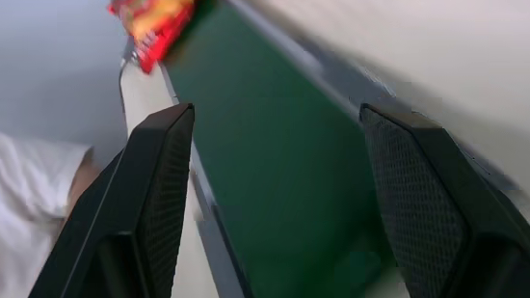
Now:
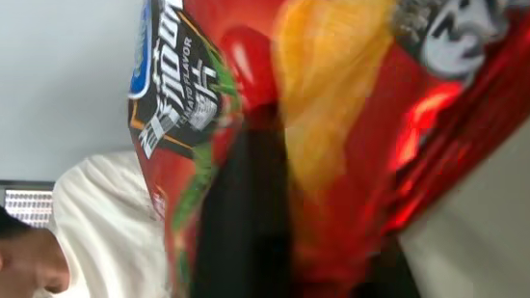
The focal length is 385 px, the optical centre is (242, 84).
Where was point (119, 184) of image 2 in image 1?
[13, 178]
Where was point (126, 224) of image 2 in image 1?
[4, 224]
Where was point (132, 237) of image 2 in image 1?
[5, 241]
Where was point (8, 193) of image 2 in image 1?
out of view
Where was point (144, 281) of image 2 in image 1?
out of view
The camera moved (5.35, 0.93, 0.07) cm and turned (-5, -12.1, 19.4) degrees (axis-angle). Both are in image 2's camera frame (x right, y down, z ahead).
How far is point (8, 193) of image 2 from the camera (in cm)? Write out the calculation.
In image 1: out of view, so can't triangulate
Depth ≈ 98.8 cm
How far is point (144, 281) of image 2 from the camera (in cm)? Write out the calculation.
In image 1: out of view, so can't triangulate
Depth ≈ 74.0 cm
